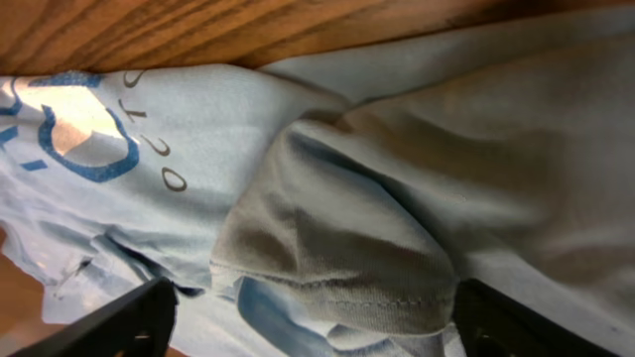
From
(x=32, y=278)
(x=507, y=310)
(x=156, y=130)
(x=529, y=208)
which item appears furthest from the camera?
(x=32, y=278)

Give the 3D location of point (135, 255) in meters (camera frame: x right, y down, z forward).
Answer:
(-0.114, 0.050, 0.203)

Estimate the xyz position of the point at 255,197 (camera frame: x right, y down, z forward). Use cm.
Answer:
(-2.2, 0.8, 11.9)

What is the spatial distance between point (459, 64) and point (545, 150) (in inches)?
1.37

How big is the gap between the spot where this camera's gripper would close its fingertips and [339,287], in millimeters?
12

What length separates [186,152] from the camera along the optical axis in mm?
142

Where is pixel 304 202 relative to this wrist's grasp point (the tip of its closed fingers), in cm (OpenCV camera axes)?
(-0.3, -2.6, 1.5)

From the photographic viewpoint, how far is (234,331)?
0.720 ft

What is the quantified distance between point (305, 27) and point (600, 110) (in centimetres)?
8.6

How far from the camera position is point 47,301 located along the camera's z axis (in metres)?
0.326

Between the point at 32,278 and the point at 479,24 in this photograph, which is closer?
the point at 479,24

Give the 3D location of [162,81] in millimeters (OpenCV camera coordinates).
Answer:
(-60, -37, 126)

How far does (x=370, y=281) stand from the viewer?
101mm

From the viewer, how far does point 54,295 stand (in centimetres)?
31.5

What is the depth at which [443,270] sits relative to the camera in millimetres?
100

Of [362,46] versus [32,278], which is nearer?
[362,46]

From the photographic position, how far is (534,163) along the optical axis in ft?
0.308

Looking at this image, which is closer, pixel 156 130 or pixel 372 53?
pixel 372 53

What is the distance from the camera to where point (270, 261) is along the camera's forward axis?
11.6 cm

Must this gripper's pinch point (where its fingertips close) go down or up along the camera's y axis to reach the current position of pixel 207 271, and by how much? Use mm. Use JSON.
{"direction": "down", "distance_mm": 19}

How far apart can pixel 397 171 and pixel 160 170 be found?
0.374ft

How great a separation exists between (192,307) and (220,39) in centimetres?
18.5

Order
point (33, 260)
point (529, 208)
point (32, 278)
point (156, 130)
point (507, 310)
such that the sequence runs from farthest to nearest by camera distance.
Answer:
point (32, 278)
point (33, 260)
point (156, 130)
point (529, 208)
point (507, 310)

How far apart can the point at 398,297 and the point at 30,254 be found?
378 millimetres

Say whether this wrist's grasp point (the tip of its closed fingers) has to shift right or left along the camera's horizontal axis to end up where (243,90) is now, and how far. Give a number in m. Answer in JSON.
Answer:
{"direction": "left", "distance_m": 0.025}

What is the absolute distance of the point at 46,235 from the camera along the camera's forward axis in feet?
0.838

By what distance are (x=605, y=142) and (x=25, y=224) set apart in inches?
14.24
